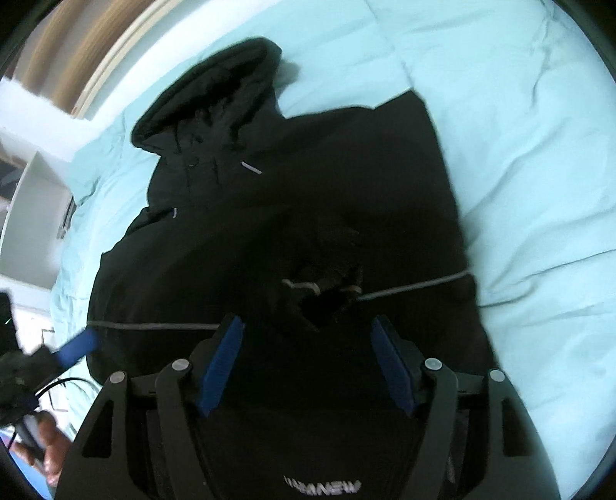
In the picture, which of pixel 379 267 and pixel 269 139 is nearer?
pixel 379 267

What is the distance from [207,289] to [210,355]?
91mm

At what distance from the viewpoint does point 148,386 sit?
6.3 centimetres

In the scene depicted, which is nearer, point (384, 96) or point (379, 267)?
point (379, 267)

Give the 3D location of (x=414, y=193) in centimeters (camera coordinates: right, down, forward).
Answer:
(8.0, -4.8, 15.6)

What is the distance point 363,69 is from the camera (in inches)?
8.95

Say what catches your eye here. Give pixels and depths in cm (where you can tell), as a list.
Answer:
- hood (215, 96): 27.3 cm
- white lettering (321, 488)
- pale green bed (539, 192)

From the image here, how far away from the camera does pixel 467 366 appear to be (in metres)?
0.128

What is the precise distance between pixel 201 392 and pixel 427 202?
175 mm

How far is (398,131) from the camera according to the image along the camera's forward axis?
171mm

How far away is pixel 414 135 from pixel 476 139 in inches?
2.73

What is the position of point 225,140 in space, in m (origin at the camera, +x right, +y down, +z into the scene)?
(-0.096, -0.141, 0.244)

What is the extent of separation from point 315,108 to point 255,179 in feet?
0.399

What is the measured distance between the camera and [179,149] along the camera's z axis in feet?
0.921

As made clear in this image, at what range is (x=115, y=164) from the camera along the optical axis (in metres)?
0.520

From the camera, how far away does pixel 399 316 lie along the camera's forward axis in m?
0.146

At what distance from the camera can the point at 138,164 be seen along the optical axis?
41.9 centimetres

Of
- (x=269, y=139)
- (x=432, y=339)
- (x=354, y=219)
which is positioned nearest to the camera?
(x=432, y=339)
